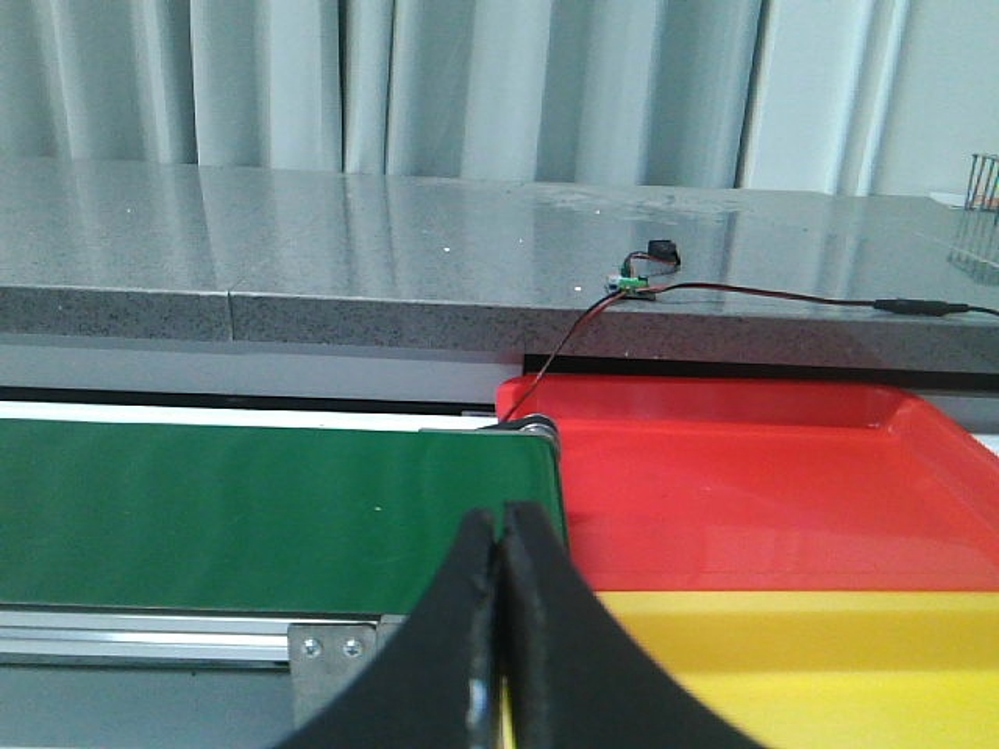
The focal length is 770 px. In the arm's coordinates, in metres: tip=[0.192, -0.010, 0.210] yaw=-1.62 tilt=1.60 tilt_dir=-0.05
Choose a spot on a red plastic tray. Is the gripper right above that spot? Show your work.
Red plastic tray: at (750, 486)
Where the gripper would land: below the image
Error right in the image ≈ 0.170 m
Error up in the image ≈ 0.364 m
Image right, in the arm's axes = (cos(yaw), sin(yaw)) = (cos(-1.62), sin(-1.62)) = (-0.049, -0.999)
Image up, in the arm's axes = (-sin(yaw), cos(yaw)) = (0.999, -0.049)
Move = error right × image right + error up × image up = 0.170 × (-0.049, -0.999) + 0.364 × (0.999, -0.049) = (0.355, -0.188) m
New position = tip + move = (0.192, -0.010) + (0.355, -0.188) = (0.547, -0.198) m
Length of the move = √(0.355² + (-0.188)²) = 0.402 m
Lined up (within 0.02 m)? 0.402 ≥ 0.02, so no
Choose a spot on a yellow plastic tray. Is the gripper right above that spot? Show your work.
Yellow plastic tray: at (812, 663)
Where the gripper would land: below the image
Error right in the image ≈ 0.146 m
Error up in the image ≈ 0.193 m
Image right, in the arm's axes = (cos(yaw), sin(yaw)) = (cos(-1.62), sin(-1.62)) = (-0.049, -0.999)
Image up, in the arm's axes = (-sin(yaw), cos(yaw)) = (0.999, -0.049)
Move = error right × image right + error up × image up = 0.146 × (-0.049, -0.999) + 0.193 × (0.999, -0.049) = (0.186, -0.155) m
New position = tip + move = (0.192, -0.010) + (0.186, -0.155) = (0.378, -0.165) m
Length of the move = √(0.186² + (-0.155)²) = 0.242 m
Lined up (within 0.02 m)? 0.242 ≥ 0.02, so no
